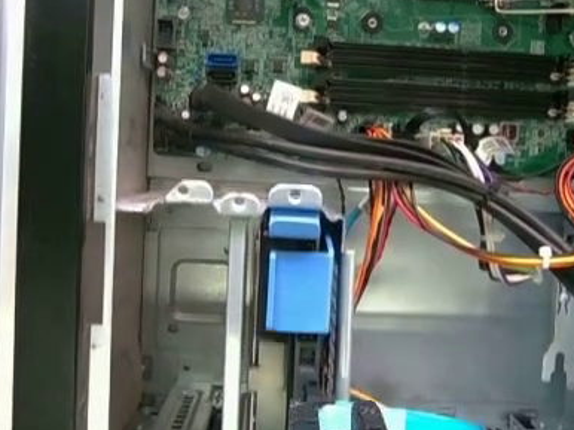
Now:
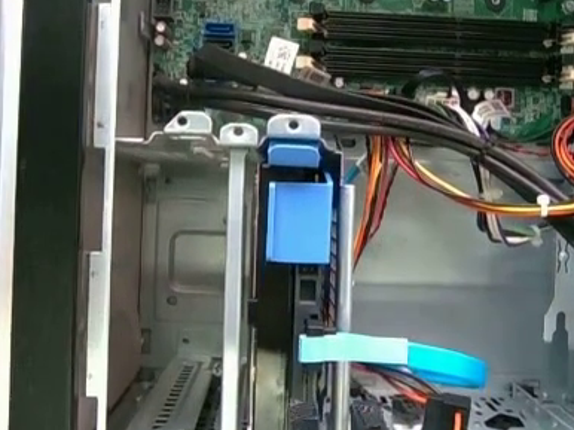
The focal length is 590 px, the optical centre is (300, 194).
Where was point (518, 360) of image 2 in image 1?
[515, 390]
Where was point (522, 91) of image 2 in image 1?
[527, 124]
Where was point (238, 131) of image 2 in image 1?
[239, 201]
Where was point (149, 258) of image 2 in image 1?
[150, 286]
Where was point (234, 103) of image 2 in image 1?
[237, 147]
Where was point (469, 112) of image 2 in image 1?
[473, 148]
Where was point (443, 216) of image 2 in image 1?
[444, 249]
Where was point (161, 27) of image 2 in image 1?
[163, 58]
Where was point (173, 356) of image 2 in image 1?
[173, 383]
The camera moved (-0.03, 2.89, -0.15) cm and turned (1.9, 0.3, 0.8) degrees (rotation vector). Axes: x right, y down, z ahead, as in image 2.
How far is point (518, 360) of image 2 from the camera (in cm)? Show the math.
In image 1: (515, 390)
Lens distortion: small
With the camera's turn undone = (515, 390) rotated by (-1.9, -0.3, -0.8) degrees = (517, 409)
Parallax in y = 409 − 360 = 49 px
Pixels from centre = 409 − 194 = 215 px
Depth = (focal length × move down − pixels from centre × move ahead) / parallax = (590 × 2.89 − 215 × (-0.15)) / 49 = (1705.1 − (-32.25)) / 49 = 1737.35 / 49 = 35.5 cm
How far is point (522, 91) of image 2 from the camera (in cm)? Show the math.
In image 1: (527, 124)
Lens distortion: small
With the camera's turn undone = (527, 124) rotated by (-1.9, -0.3, -0.8) degrees = (522, 141)
Parallax in y = 141 − 91 = 50 px
Pixels from centre = 141 − 194 = -53 px
Depth = (focal length × move down − pixels from centre × move ahead) / parallax = (590 × 2.89 − (-53) × (-0.15)) / 50 = (1705.1 − 7.95) / 50 = 1697.15 / 50 = 33.9 cm
